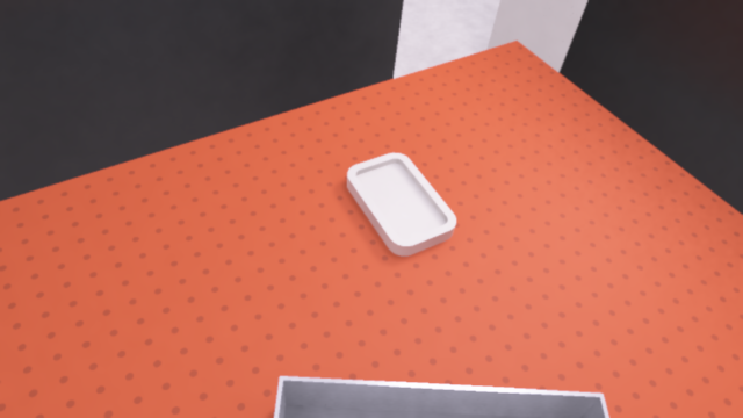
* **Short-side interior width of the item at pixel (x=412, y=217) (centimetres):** 6.1 cm
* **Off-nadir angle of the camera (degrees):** 41 deg
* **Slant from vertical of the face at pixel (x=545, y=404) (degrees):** 0 deg
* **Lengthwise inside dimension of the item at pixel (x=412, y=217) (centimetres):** 10.8 cm
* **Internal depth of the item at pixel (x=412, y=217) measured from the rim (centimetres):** 0.8 cm
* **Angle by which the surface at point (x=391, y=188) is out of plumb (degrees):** 90 deg
